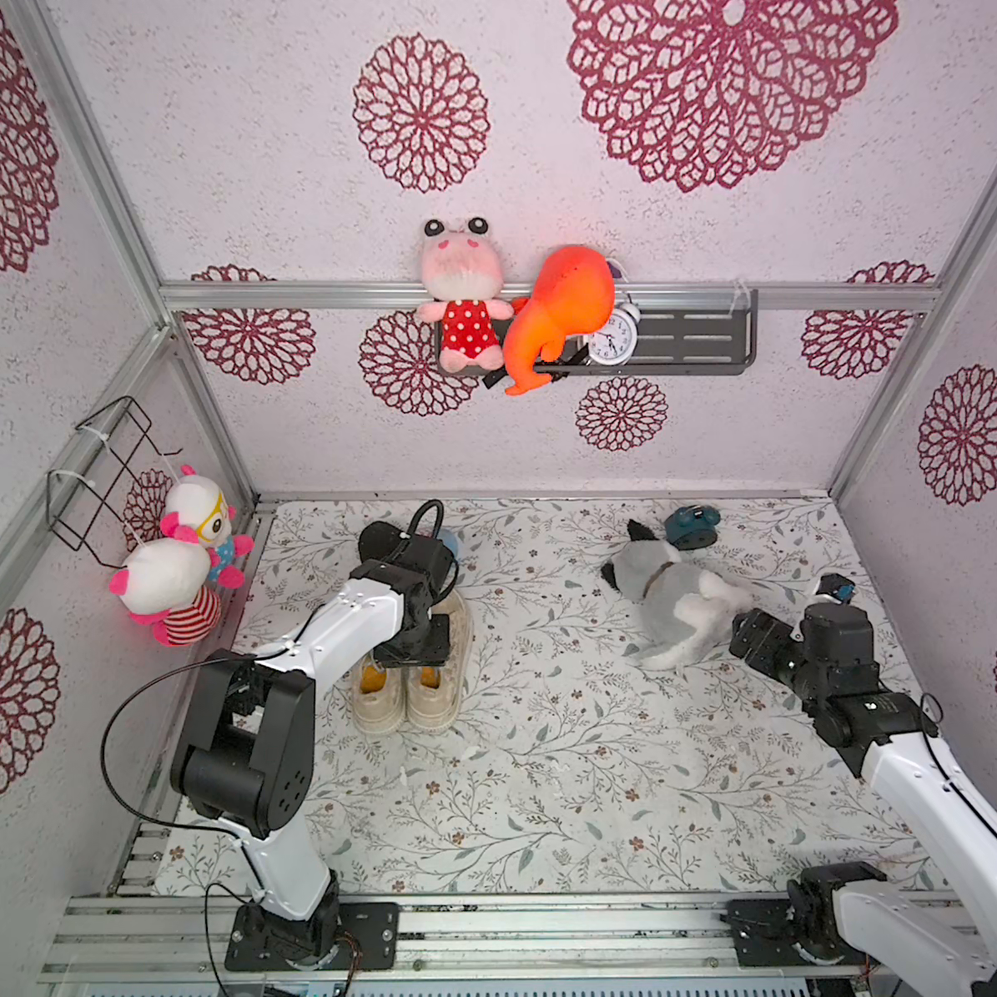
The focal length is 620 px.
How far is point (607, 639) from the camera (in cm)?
103.1
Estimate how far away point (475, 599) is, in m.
1.084
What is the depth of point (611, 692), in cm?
97.2
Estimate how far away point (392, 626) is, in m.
0.654
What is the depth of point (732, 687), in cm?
97.5
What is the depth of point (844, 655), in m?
0.618
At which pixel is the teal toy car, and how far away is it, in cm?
(688, 526), 110.4 cm
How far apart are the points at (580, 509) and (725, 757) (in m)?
0.529
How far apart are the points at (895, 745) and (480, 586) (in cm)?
69.6
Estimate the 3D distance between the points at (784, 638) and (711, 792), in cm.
27.1
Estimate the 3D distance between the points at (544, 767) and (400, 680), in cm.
24.8
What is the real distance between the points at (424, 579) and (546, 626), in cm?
39.1
